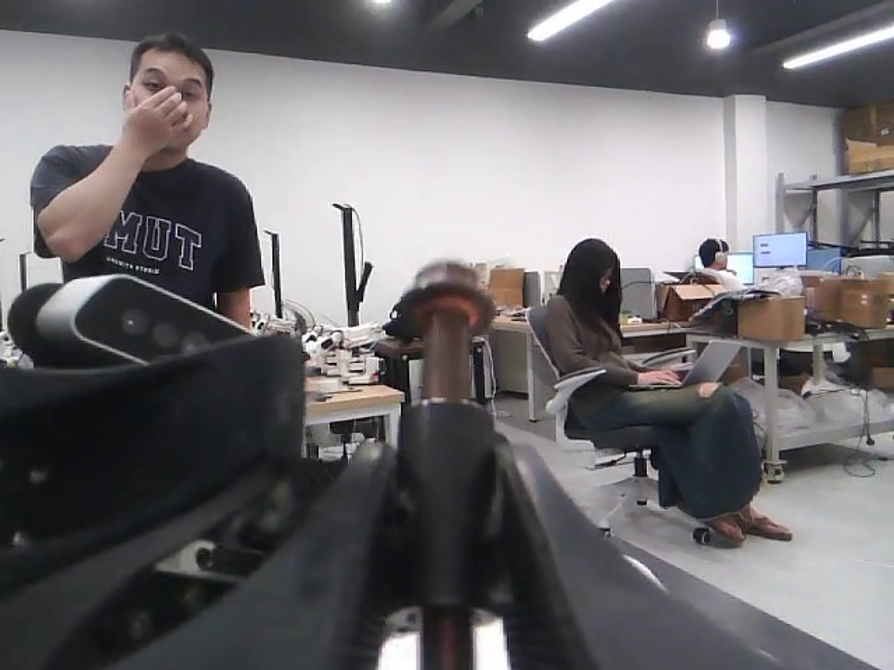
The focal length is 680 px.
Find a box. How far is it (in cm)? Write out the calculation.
Pixel: (774, 320)
Opposite edges: (771, 298), (771, 341)
Size in pixels = 341 - 298 = 43 px
Real size ~ 21.2 cm
Depth = focal length * real size / size in pixels = 680 * 21.2 / 43 = 335.3 cm
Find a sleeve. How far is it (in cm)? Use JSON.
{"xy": [569, 355], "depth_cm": 299.5}
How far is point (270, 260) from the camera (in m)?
3.50
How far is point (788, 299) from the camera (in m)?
3.34
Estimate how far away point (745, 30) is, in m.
5.74
